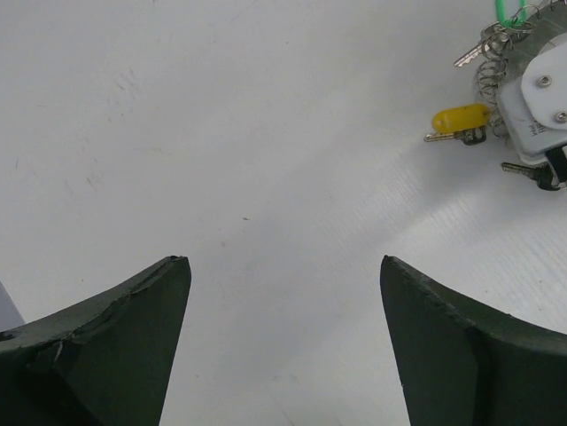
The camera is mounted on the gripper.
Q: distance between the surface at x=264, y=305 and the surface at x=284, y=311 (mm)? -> About 22 mm
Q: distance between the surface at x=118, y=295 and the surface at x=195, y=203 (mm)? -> About 321 mm
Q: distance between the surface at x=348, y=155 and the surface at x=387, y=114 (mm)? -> About 54 mm
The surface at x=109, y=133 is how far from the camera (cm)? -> About 43.6 cm
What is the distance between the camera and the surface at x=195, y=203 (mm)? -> About 415 mm
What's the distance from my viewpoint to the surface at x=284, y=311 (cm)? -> About 39.4 cm
